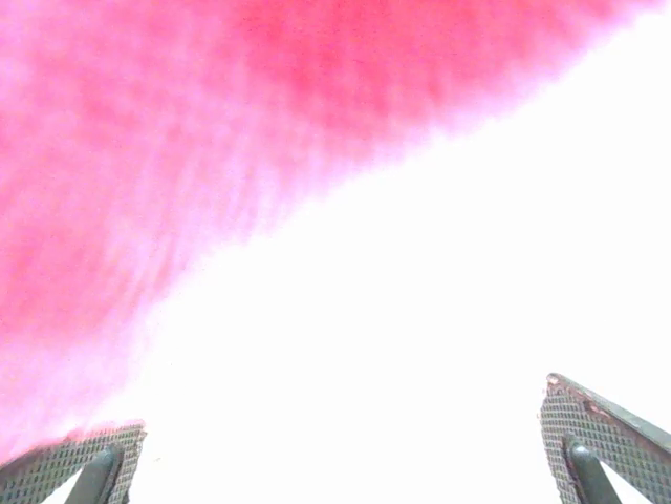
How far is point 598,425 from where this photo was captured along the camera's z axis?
0.073 m

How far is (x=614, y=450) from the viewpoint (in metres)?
0.069

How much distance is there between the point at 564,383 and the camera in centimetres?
8.2

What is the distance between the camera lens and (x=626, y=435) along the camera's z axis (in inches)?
2.61

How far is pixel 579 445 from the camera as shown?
8.0 cm

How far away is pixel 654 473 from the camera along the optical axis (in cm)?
6.1

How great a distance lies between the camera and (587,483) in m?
0.079
